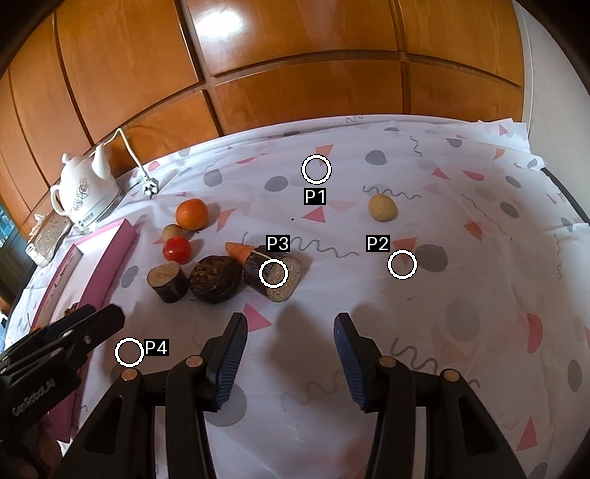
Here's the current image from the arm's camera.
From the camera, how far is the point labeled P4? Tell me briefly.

5.8 inches from the camera.

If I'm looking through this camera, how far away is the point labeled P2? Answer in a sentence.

The point labeled P2 sits about 6.5 inches away.

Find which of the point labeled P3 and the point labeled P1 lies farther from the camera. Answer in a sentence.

It's the point labeled P1.

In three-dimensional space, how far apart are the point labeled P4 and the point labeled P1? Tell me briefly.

11.7 inches or so.

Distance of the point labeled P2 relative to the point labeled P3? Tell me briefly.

Estimated: 4.0 inches.

